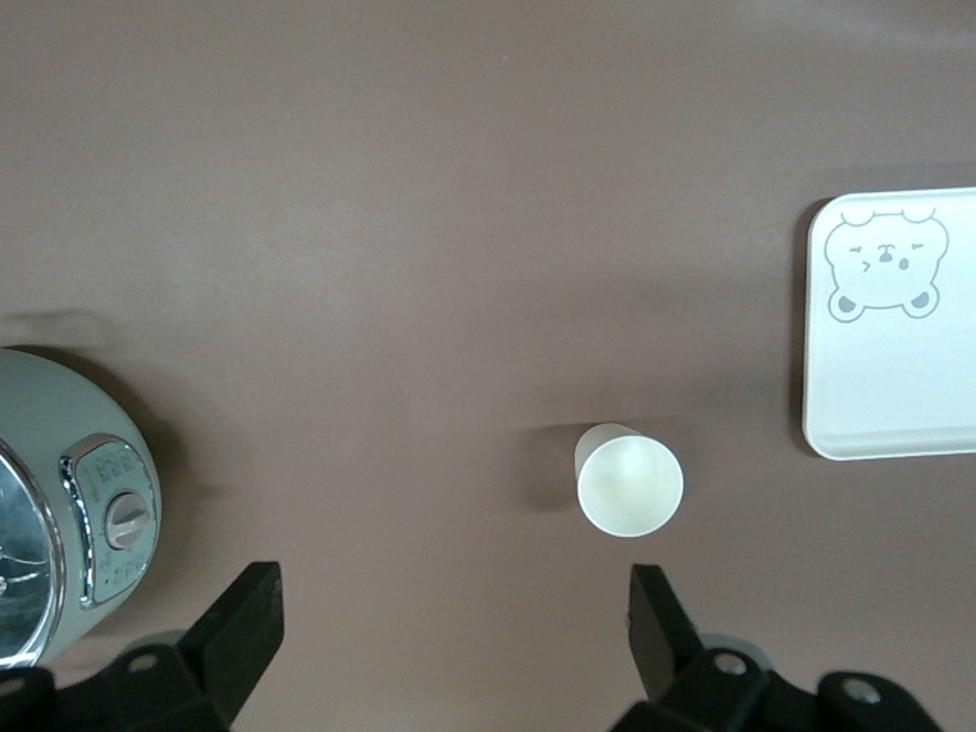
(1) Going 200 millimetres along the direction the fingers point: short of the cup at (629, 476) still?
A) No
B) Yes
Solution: B) Yes
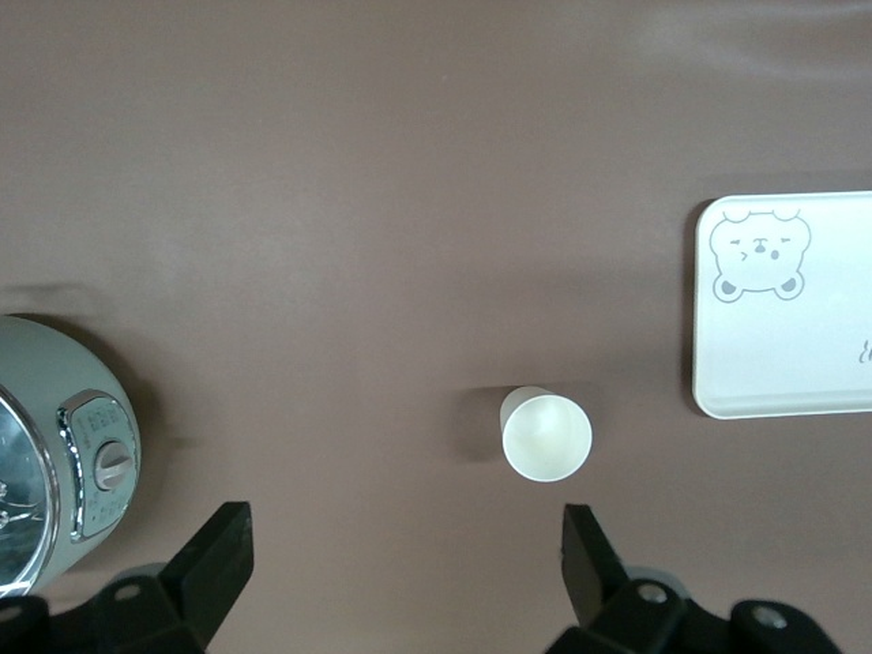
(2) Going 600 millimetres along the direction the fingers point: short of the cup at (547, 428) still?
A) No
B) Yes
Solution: A) No
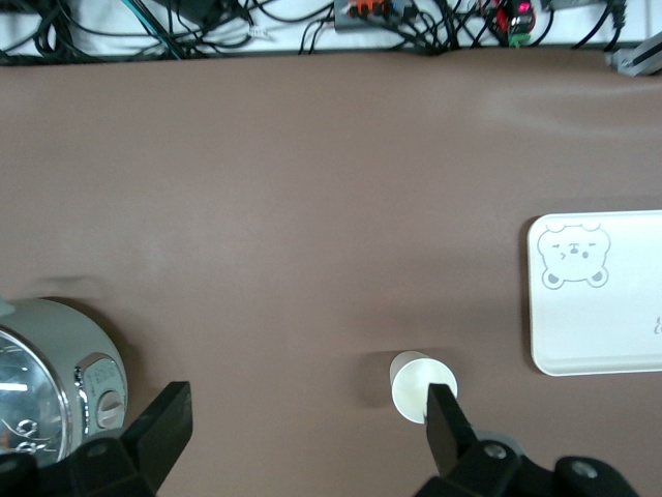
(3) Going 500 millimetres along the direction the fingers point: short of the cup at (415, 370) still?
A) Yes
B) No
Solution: B) No
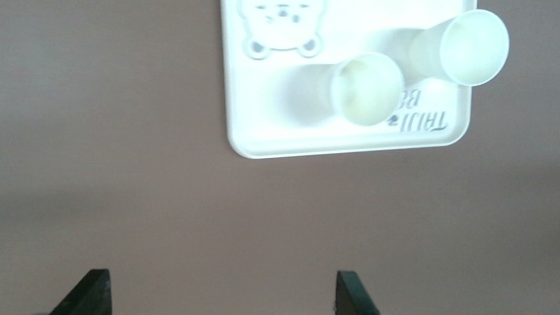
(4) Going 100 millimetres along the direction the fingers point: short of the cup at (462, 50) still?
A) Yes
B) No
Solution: A) Yes
